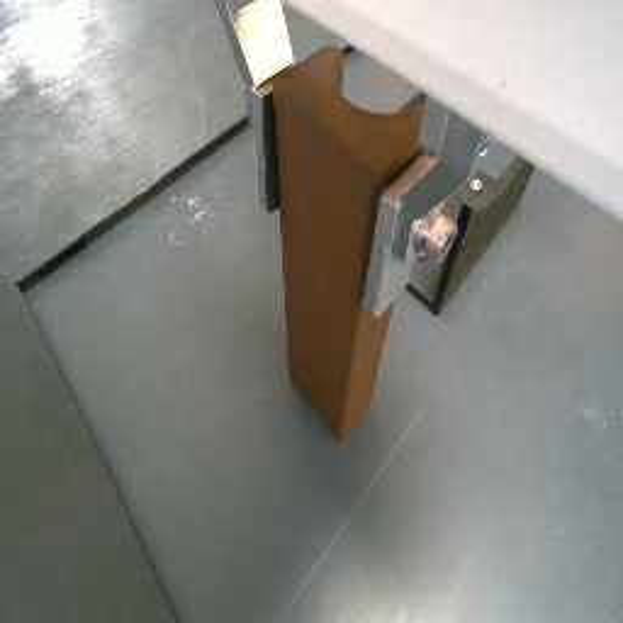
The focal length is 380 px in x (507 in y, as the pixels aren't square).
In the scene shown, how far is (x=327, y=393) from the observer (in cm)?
20.4

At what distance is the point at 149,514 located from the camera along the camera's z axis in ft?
0.690

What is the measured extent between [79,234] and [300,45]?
256 mm

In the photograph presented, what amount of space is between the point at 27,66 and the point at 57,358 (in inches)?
6.51

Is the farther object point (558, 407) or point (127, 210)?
point (127, 210)

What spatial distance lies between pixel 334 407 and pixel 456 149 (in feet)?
0.436

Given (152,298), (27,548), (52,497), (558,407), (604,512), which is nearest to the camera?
(27,548)

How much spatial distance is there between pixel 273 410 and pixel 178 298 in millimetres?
99

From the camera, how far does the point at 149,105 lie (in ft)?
1.045

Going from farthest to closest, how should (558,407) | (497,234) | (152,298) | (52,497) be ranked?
1. (497,234)
2. (152,298)
3. (558,407)
4. (52,497)

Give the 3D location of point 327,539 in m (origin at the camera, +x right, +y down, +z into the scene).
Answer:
(0.012, 0.091, 0.204)

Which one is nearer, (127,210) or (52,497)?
(52,497)

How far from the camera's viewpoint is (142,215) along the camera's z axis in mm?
317

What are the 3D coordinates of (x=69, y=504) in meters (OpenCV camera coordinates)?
(-0.116, 0.071, 0.187)

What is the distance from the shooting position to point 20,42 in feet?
0.908

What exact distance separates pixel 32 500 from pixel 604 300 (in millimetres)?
363

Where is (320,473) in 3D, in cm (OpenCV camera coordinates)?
(0.9, 6.9, 22.0)

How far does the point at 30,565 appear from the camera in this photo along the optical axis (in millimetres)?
159

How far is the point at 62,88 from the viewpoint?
0.288m

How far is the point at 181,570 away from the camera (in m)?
0.198

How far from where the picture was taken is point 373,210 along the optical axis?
11.5cm

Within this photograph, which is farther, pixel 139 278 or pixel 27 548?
pixel 139 278

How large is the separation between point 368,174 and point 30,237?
10.94 inches
